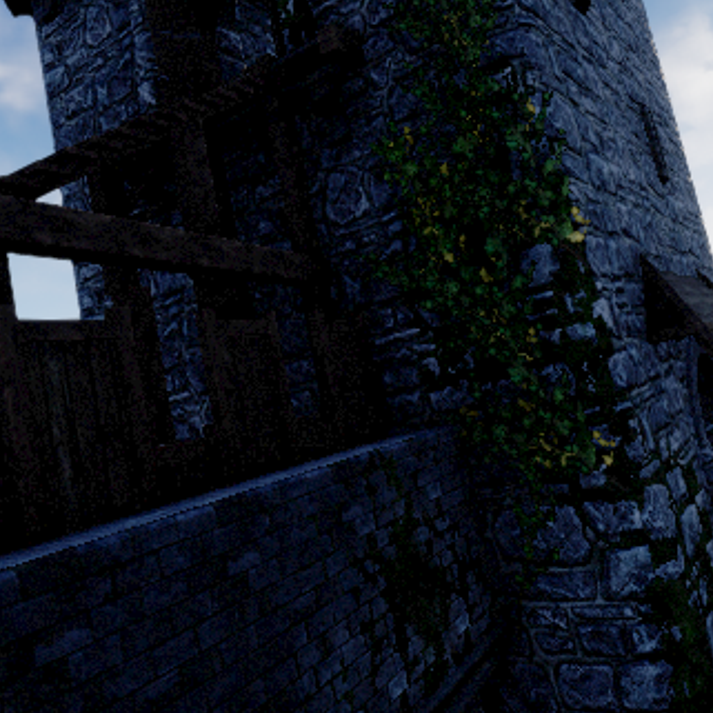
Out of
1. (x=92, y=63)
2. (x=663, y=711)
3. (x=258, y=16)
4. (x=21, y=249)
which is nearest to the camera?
(x=21, y=249)

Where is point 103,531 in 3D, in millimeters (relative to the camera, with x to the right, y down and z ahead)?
(-1661, 1153, 5071)

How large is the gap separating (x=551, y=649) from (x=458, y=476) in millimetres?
2338

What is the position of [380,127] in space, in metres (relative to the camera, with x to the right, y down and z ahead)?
(0.37, -3.20, 9.68)

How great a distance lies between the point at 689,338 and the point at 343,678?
27.9ft

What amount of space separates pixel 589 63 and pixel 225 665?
9.65m

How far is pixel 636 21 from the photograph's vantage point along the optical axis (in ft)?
48.5

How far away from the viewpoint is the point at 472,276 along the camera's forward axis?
8.82m

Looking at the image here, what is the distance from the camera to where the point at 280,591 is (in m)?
5.86

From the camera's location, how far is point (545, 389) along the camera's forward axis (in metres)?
8.40

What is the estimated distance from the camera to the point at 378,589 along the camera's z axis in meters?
6.96

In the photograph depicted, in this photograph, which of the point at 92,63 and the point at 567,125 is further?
the point at 92,63

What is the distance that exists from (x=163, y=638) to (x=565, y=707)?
5.82m

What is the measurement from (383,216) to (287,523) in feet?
16.5

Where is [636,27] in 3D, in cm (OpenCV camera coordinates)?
(618, -725, 1460)

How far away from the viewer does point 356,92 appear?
9.89 meters

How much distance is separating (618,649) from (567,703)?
100cm

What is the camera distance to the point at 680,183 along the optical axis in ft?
47.7

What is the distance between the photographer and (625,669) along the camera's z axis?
815 cm

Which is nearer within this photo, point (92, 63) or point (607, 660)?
point (607, 660)

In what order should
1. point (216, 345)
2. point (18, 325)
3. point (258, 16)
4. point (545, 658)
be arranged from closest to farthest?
point (18, 325)
point (216, 345)
point (545, 658)
point (258, 16)

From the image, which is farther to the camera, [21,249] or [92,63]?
[92,63]

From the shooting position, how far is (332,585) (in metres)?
6.40
